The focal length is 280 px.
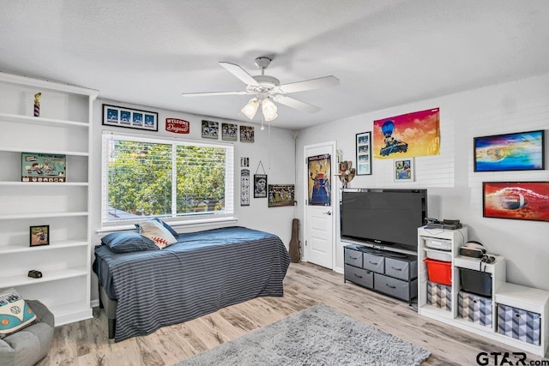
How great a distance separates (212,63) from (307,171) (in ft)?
9.95

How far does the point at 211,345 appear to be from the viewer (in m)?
2.47

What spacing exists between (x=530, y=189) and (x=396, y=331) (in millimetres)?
1853

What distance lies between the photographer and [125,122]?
3557mm

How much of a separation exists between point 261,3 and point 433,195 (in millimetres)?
2942

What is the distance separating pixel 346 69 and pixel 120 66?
6.45ft

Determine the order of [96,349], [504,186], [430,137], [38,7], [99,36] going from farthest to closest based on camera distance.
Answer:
[430,137]
[504,186]
[96,349]
[99,36]
[38,7]

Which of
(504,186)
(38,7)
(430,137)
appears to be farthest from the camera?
(430,137)

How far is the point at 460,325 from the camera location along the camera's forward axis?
8.99 feet

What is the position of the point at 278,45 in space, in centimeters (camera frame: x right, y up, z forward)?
(3, 100, 208)

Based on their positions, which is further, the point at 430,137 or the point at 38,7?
the point at 430,137

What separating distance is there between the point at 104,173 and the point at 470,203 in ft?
13.8

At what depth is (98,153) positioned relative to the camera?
3.36 meters

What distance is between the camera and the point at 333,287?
3.83m

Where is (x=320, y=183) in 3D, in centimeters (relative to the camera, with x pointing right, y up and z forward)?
(78, -1, 483)

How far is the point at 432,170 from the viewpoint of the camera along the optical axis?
3.43 metres

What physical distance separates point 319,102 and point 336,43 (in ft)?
4.91

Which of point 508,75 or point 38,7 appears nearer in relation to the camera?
point 38,7

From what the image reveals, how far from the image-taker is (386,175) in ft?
12.8

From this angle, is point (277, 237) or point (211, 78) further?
point (277, 237)

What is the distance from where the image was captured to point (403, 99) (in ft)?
11.3

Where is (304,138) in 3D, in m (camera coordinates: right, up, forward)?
(0.55, 0.81, 5.15)

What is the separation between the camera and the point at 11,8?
1.63 metres
